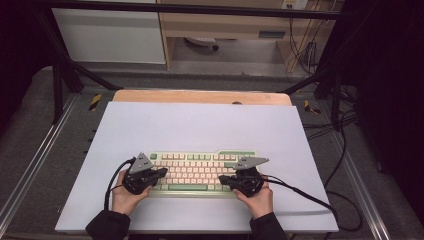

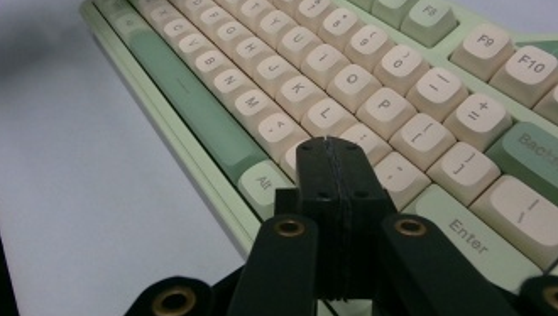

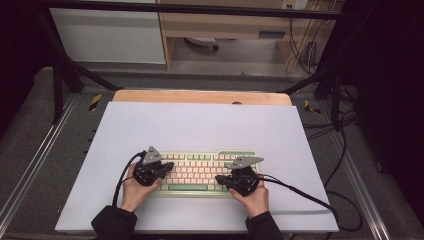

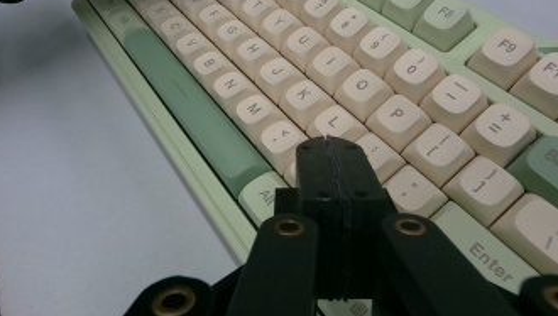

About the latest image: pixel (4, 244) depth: 7.1 inches
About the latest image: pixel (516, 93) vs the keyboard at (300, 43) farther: The keyboard at (300, 43)
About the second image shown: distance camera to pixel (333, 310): 4.5 inches
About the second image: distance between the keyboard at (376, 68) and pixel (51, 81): 8.5 inches
